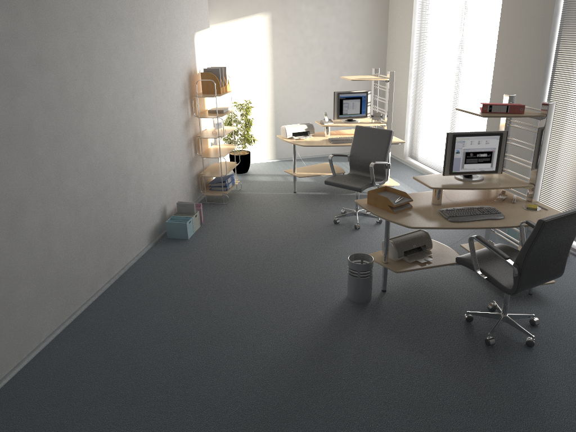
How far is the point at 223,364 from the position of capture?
11.4 ft

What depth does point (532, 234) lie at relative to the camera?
3122 mm

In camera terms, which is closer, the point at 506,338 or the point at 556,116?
the point at 506,338

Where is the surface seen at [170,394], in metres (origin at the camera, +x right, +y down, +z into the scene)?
(-0.75, 1.14, 3.20)

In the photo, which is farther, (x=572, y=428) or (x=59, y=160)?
(x=59, y=160)

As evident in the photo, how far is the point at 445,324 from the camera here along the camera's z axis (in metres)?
3.86

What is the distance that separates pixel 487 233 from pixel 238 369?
112 inches

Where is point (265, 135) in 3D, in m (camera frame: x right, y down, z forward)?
(-0.37, -1.33, 8.24)

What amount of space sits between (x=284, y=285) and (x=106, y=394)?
70.1 inches

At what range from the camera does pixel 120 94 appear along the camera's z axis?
459 centimetres

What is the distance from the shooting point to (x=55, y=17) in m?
3.66

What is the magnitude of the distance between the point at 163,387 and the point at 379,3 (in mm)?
6918

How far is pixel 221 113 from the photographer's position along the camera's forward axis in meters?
6.32

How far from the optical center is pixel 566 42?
4.83 metres

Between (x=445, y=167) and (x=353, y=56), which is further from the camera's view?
(x=353, y=56)

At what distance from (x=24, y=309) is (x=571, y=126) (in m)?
5.07

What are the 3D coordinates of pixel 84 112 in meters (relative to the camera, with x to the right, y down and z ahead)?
(-1.66, -0.85, 4.07)

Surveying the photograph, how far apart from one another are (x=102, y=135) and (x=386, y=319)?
113 inches

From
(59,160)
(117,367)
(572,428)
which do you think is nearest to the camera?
(572,428)

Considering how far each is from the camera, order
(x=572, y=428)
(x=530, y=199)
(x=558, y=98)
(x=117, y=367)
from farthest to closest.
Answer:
(x=558, y=98), (x=530, y=199), (x=117, y=367), (x=572, y=428)

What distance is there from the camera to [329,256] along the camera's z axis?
5.01 metres

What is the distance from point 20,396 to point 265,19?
620 centimetres

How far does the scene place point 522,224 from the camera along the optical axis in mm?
3772
